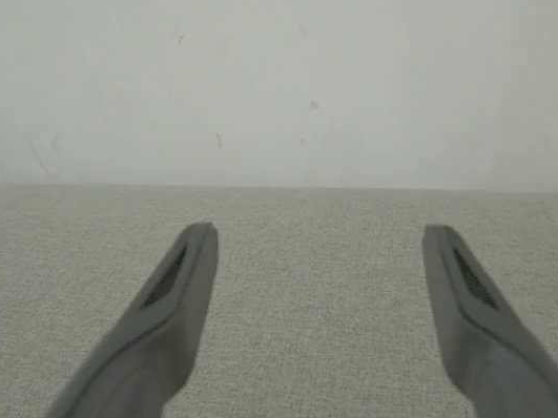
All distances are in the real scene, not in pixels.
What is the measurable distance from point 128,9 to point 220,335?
1.570 ft

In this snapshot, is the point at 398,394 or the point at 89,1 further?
the point at 89,1

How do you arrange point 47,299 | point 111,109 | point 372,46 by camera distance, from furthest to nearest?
point 111,109 → point 372,46 → point 47,299

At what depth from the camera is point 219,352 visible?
0.286 metres

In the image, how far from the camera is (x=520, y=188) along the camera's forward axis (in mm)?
620

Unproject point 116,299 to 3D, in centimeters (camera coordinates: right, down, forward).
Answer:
(-10.4, 5.9, 34.6)

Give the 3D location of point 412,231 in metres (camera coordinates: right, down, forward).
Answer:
(0.104, 0.017, 0.396)

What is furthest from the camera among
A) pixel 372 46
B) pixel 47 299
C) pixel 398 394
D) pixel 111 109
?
pixel 111 109

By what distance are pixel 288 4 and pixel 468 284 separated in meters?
0.559

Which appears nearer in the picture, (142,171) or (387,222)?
(387,222)

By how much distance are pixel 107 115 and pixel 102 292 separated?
0.401 metres

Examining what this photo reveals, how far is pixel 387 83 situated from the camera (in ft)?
1.982

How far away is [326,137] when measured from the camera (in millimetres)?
647

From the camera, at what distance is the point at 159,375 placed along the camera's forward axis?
8.3 centimetres

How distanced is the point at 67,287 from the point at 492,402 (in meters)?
0.342

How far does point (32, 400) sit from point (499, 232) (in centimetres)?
32.2

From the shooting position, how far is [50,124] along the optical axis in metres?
0.725

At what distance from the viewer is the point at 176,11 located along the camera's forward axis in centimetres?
62.4

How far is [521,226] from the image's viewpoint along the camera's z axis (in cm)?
39.1

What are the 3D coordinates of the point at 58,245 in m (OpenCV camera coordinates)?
(-0.175, 0.029, 0.432)

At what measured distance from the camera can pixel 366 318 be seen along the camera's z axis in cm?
29.8

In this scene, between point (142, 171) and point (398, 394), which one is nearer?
point (398, 394)
